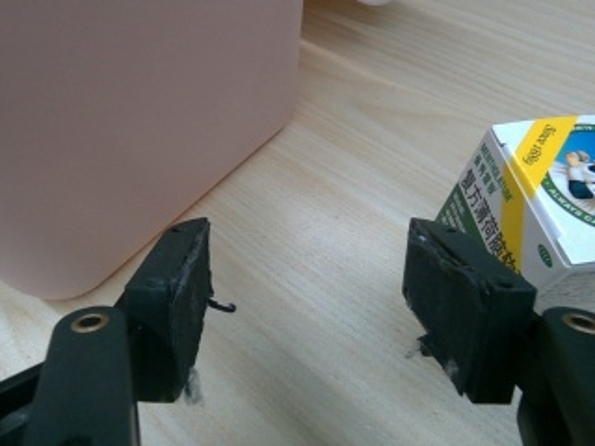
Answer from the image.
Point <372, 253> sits 16 cm from the camera.
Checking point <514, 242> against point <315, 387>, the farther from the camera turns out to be point <315, 387>.
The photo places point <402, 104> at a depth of 22 cm.
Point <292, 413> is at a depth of 13 cm.
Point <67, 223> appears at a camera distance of 12 cm.
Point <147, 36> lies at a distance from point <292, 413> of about 12 cm.
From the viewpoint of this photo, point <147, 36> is 10 cm away.
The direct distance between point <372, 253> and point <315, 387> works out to 6 cm.
